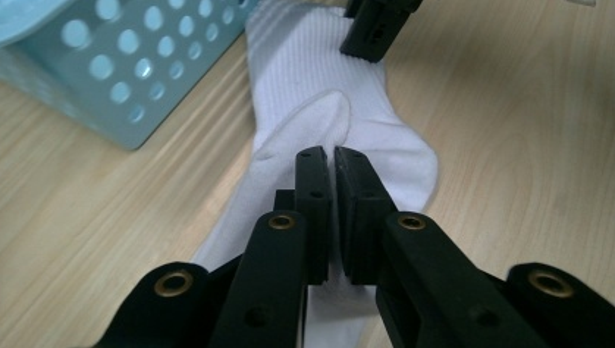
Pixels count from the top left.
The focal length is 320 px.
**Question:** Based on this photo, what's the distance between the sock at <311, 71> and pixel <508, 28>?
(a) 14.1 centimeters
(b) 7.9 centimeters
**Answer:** (a) 14.1 centimeters

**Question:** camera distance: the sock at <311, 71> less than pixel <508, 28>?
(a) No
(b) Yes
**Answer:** (b) Yes

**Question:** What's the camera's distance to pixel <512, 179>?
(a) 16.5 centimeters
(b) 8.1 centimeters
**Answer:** (a) 16.5 centimeters

